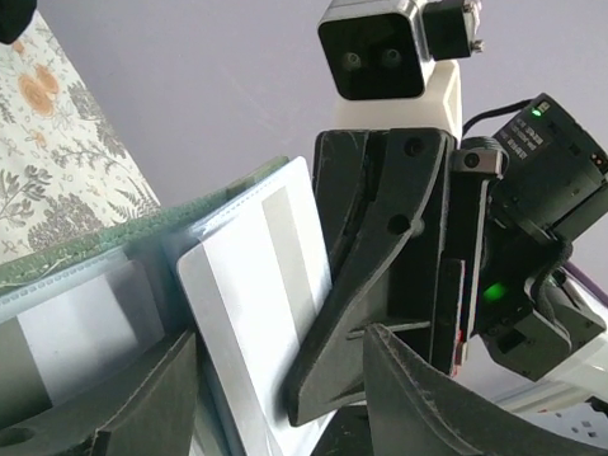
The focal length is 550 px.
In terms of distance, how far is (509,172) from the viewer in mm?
279

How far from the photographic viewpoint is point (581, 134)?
0.877 feet

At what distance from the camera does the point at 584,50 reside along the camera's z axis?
24.34 inches

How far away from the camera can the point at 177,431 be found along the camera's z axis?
0.363ft

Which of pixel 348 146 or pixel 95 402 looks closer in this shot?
pixel 95 402

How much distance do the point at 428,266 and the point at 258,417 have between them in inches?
3.90

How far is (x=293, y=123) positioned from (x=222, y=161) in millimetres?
97

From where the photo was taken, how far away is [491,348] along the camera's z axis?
1.042ft

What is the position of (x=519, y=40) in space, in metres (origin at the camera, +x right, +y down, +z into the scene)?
(0.237, -0.205, 0.615)

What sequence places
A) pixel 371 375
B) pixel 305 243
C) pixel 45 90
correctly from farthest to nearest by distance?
pixel 45 90 > pixel 305 243 > pixel 371 375

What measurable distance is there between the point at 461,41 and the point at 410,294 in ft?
0.347

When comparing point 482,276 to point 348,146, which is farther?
point 482,276

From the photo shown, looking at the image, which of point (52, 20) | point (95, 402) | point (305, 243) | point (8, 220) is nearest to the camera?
point (95, 402)

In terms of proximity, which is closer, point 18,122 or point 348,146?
point 348,146

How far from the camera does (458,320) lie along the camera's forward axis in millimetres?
218

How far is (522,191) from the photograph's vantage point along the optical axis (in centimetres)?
27.7

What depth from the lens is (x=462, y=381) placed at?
2.526 ft

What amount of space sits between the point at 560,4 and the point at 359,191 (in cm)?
51.0

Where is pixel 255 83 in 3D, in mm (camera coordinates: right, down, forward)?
(-55, -165, 636)

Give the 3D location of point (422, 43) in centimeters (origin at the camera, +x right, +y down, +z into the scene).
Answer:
(4.9, -7.6, 23.1)

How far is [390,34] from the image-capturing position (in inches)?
8.94

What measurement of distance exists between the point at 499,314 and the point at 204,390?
22.2 cm

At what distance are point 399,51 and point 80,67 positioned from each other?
1.637 feet
